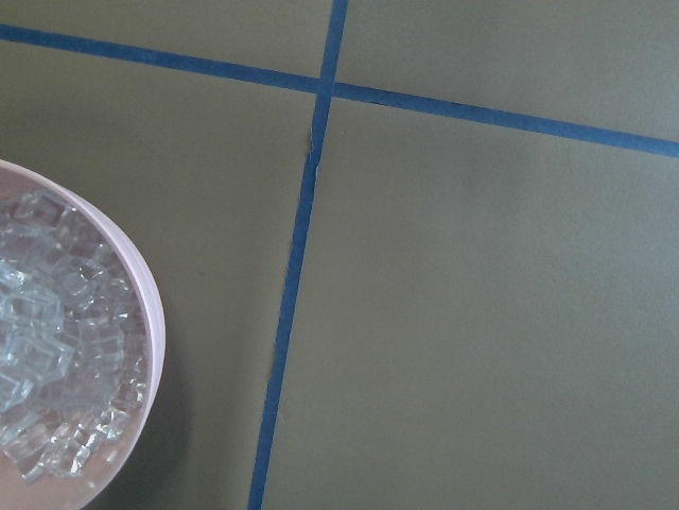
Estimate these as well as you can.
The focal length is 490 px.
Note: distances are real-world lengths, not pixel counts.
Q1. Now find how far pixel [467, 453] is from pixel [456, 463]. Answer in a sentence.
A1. The actual distance between pixel [456, 463] and pixel [467, 453] is close to 1.1 cm.

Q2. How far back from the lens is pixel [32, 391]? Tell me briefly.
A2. The camera's distance to pixel [32, 391] comes out to 28.9 cm.

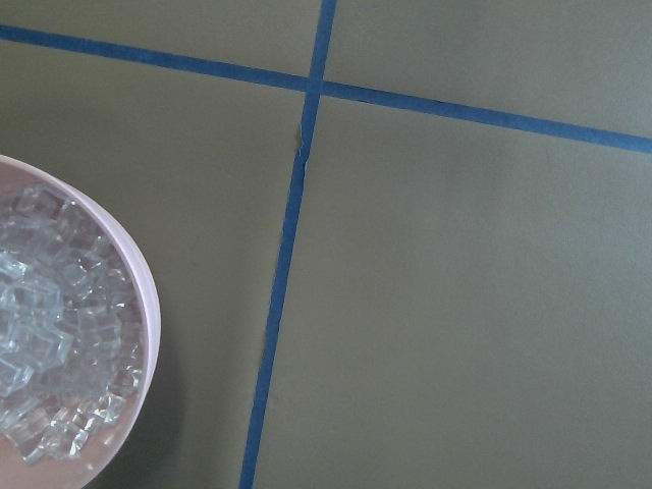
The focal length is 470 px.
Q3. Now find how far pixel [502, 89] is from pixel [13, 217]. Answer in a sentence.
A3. The actual distance between pixel [13, 217] and pixel [502, 89] is close to 33.3 cm.

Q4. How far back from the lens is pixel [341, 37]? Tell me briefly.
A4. The camera's distance to pixel [341, 37] comes out to 33.1 cm.

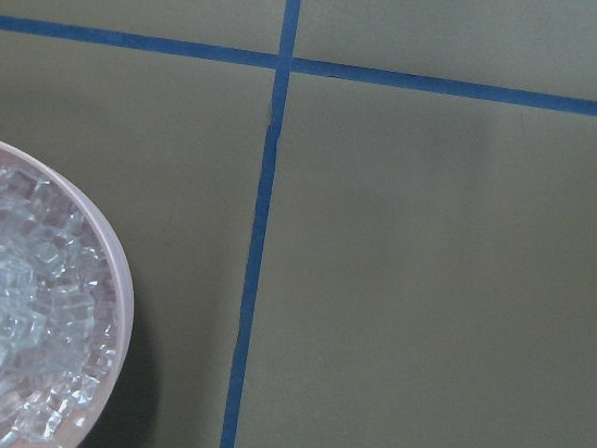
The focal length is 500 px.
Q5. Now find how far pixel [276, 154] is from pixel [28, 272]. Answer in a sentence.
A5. The actual distance between pixel [28, 272] and pixel [276, 154] is close to 17.4 cm.

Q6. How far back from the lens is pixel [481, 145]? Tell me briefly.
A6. The camera's distance to pixel [481, 145] comes out to 35.6 cm.

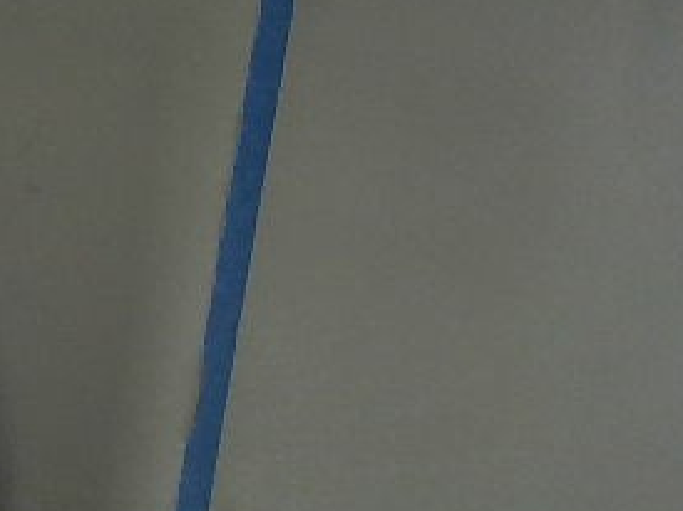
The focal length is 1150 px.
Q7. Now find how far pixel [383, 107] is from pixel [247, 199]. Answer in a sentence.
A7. The actual distance between pixel [247, 199] and pixel [383, 107] is close to 4.9 cm.

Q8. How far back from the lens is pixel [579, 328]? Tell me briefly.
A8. The camera's distance to pixel [579, 328] comes out to 35.1 cm.

